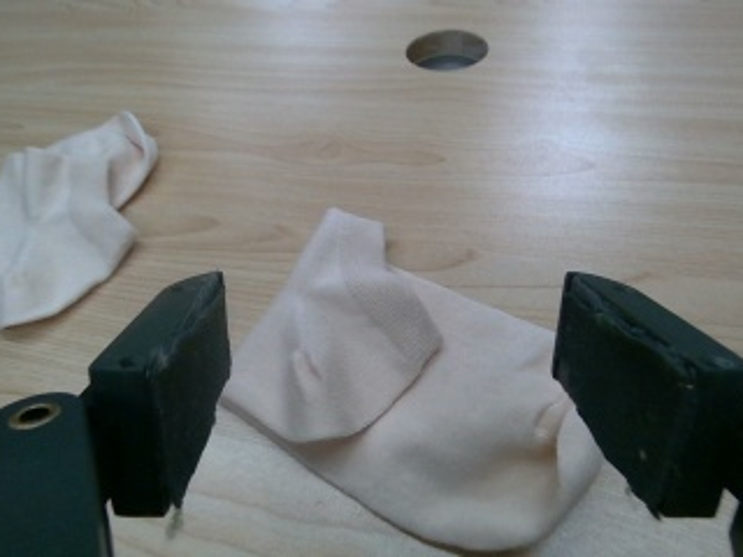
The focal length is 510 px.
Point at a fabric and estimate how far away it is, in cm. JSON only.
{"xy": [391, 379], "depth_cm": 17.4}
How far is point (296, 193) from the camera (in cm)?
24.1
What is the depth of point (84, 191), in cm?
24.1
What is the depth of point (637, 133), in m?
0.238
